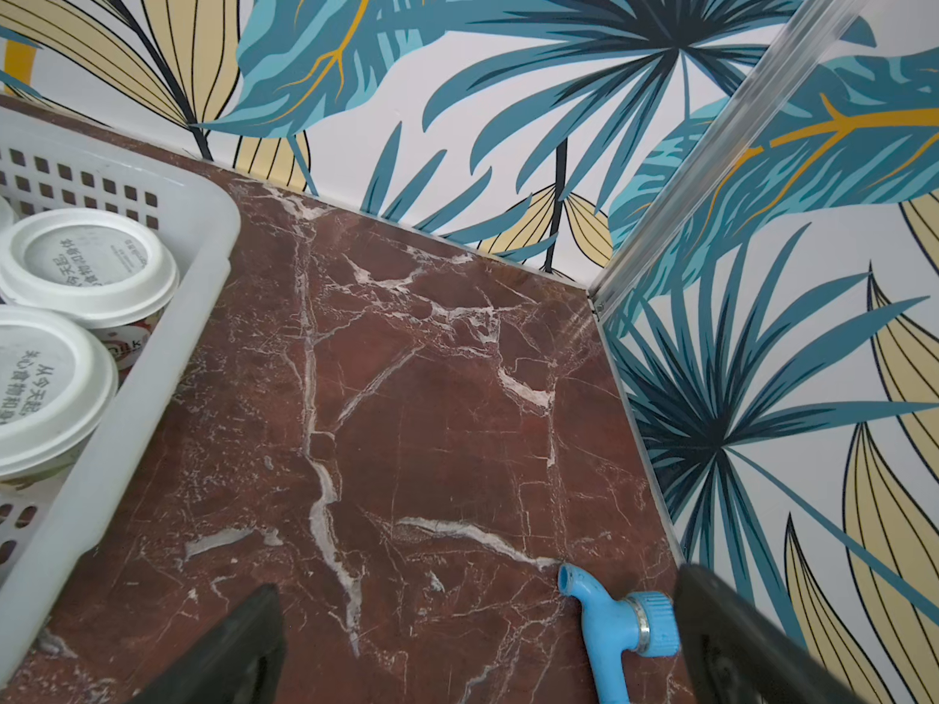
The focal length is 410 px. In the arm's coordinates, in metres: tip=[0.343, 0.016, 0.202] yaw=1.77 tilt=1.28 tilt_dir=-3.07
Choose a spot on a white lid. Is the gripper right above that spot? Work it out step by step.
White lid: pixel (16, 379)
Going straight down, the gripper lands at: (346, 701)
Gap right in the image ≈ -0.179 m
Gap up in the image ≈ 0.086 m
Image right, in the arm's axes = (cos(yaw), sin(yaw)) = (cos(1.77), sin(1.77)) = (-0.198, 0.980)
Image up, in the arm's axes = (-sin(yaw), cos(yaw)) = (-0.980, -0.198)
Move = gap right × image right + gap up × image up = -0.179 × (-0.198, 0.980) + 0.086 × (-0.980, -0.198) = (-0.049, -0.192) m
Target = tip + move = (0.343, 0.016) + (-0.049, -0.192) = (0.294, -0.176) m
Distance to move = √((-0.049)² + (-0.192)²) = 0.198 m
Lined up (within 0.02 m)? 0.198 ≥ 0.02, so no
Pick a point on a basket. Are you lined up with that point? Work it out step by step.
Basket: pixel (0, 544)
Going straight down, the gripper lands at: (346, 701)
Gap right in the image ≈ -0.179 m
Gap up in the image ≈ 0.045 m
Image right, in the arm's axes = (cos(yaw), sin(yaw)) = (cos(1.77), sin(1.77)) = (-0.198, 0.980)
Image up, in the arm's axes = (-sin(yaw), cos(yaw)) = (-0.980, -0.198)
Move = gap right × image right + gap up × image up = -0.179 × (-0.198, 0.980) + 0.045 × (-0.980, -0.198) = (-0.009, -0.184) m
Target = tip + move = (0.343, 0.016) + (-0.009, -0.184) = (0.334, -0.168) m
Distance to move = √((-0.009)² + (-0.184)²) = 0.184 m
Lined up (within 0.02 m)? 0.184 ≥ 0.02, so no
